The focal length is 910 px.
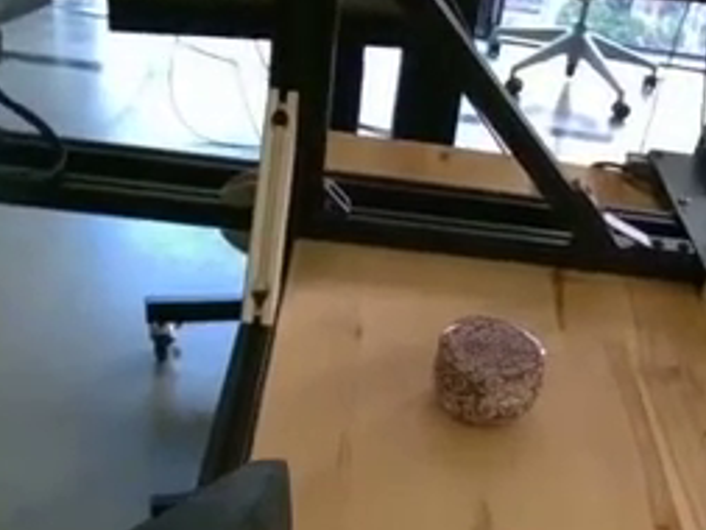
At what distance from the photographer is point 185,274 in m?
2.069

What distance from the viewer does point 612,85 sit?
131.39 inches

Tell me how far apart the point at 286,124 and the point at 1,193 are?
0.705 feet

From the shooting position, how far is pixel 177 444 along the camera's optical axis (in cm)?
161.8

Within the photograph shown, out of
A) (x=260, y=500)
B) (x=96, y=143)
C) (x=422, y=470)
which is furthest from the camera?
(x=96, y=143)

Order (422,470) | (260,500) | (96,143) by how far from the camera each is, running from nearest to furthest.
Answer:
(260,500)
(422,470)
(96,143)

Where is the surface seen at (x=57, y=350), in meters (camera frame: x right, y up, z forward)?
(-0.564, -0.169, 1.823)

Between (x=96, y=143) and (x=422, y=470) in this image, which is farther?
(x=96, y=143)

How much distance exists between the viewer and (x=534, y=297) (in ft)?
2.044

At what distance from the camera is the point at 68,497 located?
1.500 metres

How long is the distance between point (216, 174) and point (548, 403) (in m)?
0.311

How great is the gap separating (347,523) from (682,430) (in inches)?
8.44

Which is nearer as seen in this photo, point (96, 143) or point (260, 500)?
point (260, 500)

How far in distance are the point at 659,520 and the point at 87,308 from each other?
164.9cm

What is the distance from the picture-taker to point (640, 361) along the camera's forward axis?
0.569 metres

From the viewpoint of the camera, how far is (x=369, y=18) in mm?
936

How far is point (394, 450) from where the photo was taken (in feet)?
1.582

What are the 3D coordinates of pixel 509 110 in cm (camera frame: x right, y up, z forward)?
(10.5, 10.2, 60.0)

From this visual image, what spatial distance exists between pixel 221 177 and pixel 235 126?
2145mm

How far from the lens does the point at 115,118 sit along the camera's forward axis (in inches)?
109.68

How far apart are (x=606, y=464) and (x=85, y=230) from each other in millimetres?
1877

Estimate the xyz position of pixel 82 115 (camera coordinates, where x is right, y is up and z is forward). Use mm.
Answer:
(-772, 426, 2782)
